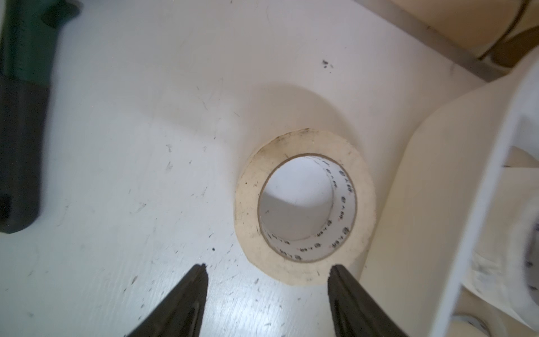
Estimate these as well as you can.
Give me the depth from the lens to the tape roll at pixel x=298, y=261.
149 millimeters
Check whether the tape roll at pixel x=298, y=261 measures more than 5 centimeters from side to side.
yes
